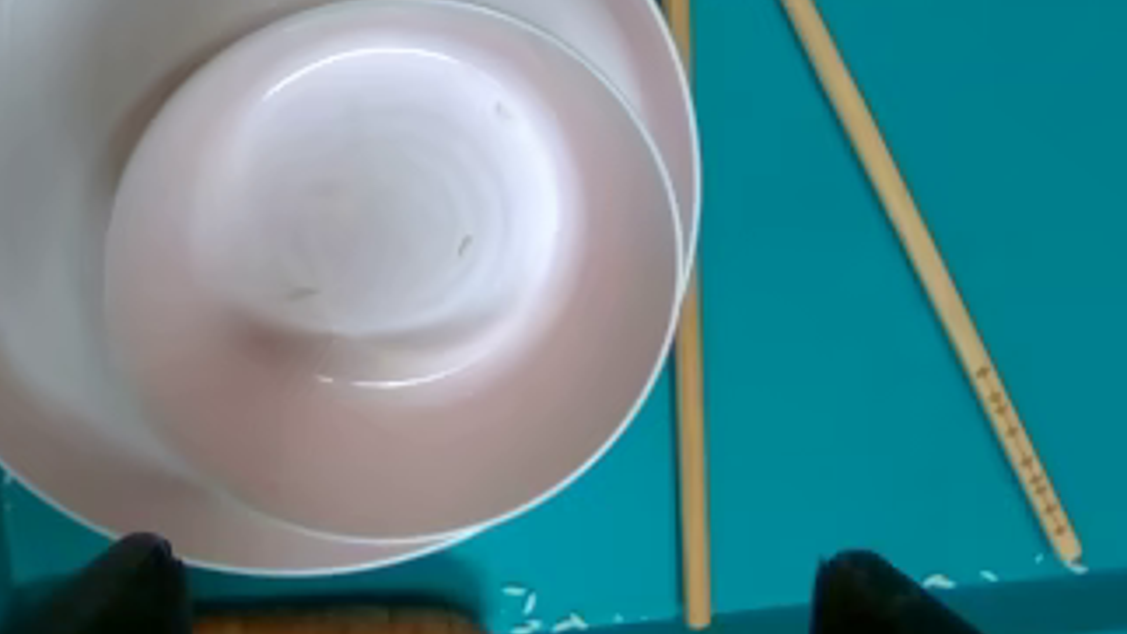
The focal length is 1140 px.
To set a sponge in the opposite half of the image from the part of the smaller pink bowl near 379,264, should the robot put it in the left or right half?
Right.
Is more or less of the smaller pink bowl near 379,264 found on the photo's left half than on its right half?
More.
